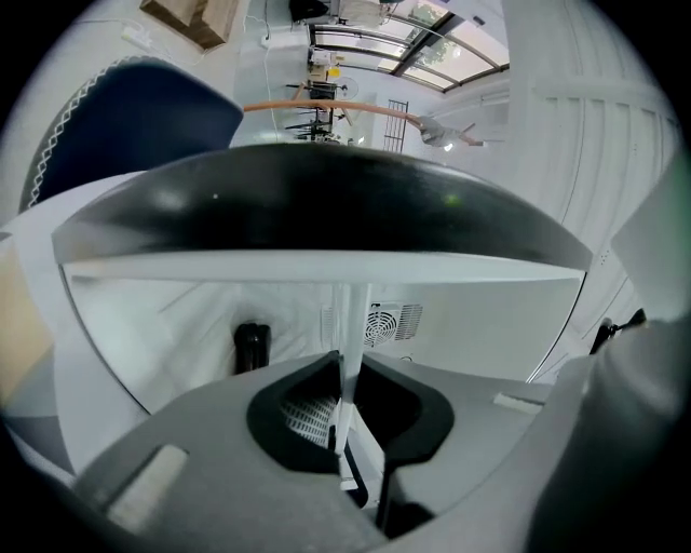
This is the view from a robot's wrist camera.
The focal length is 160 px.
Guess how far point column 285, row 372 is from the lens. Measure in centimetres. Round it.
8 cm
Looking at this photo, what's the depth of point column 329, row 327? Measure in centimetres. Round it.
29 cm
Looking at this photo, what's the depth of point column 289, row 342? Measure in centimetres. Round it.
29 cm
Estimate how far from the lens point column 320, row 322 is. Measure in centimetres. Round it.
28 cm
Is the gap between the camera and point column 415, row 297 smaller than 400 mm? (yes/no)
yes
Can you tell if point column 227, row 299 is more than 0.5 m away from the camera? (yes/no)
no
